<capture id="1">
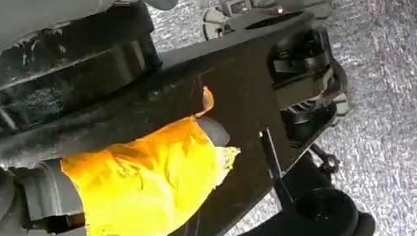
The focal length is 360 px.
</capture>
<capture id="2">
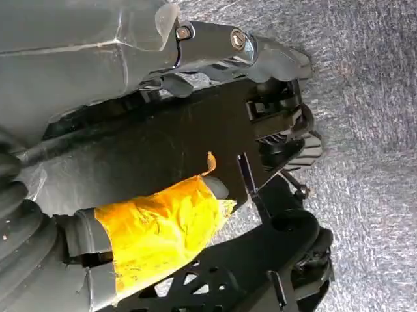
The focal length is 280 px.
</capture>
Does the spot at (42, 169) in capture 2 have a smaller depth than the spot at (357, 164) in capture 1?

Yes

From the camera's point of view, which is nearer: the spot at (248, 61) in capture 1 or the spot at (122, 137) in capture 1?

The spot at (122, 137) in capture 1

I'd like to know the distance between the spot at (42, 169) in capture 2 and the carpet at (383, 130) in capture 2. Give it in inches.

~14.6 inches

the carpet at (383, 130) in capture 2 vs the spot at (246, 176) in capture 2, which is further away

The carpet at (383, 130) in capture 2

